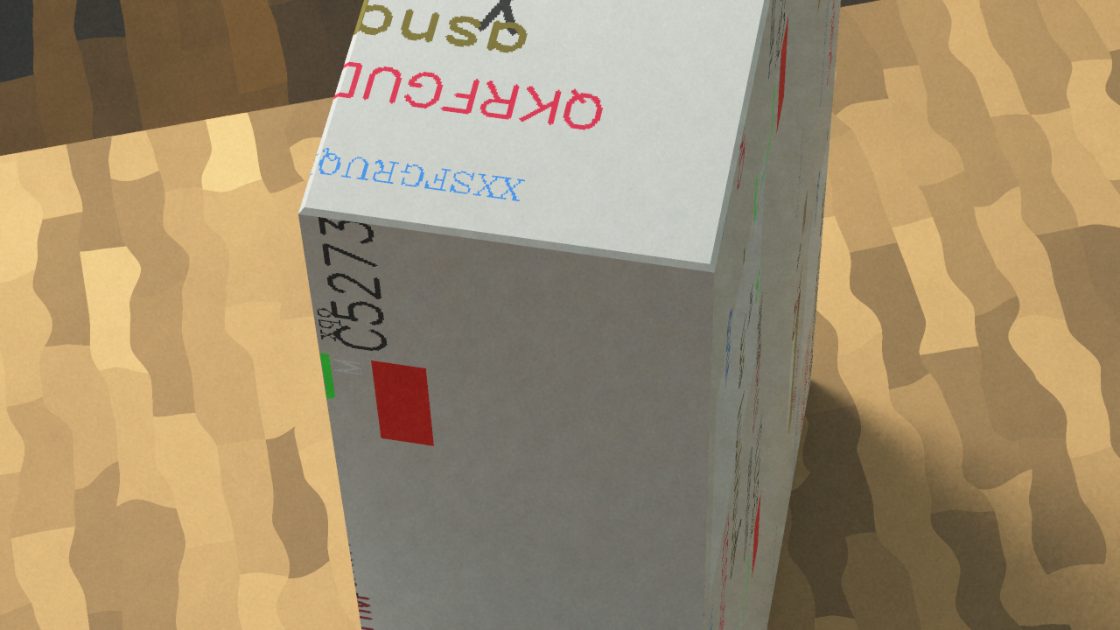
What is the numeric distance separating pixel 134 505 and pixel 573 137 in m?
0.34

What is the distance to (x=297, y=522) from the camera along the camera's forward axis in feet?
2.47

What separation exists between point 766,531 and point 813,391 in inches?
4.52

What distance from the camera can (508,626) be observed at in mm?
520

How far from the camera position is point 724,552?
0.53m

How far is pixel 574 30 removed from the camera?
1.484 ft

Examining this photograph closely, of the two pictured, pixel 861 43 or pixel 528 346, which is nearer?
pixel 528 346

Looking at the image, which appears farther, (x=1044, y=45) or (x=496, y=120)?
(x=1044, y=45)

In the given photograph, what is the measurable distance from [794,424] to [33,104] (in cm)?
112.8

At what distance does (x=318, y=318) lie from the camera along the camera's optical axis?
45.4 cm

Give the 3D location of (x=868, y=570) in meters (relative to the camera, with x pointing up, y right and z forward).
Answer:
(-0.063, 0.076, 0.740)

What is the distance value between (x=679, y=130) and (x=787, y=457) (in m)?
0.28

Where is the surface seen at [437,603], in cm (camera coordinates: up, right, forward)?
(-5.0, -2.1, 51.8)

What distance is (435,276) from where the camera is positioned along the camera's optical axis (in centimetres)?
44.0

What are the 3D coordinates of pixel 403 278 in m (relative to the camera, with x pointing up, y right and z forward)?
(0.005, -0.023, 0.442)

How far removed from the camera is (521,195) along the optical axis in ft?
1.42

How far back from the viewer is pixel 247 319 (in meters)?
0.79

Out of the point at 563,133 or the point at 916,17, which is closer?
the point at 563,133

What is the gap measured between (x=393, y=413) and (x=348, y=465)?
19 millimetres

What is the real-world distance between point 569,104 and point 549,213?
0.02 m

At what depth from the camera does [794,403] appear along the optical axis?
0.70 meters
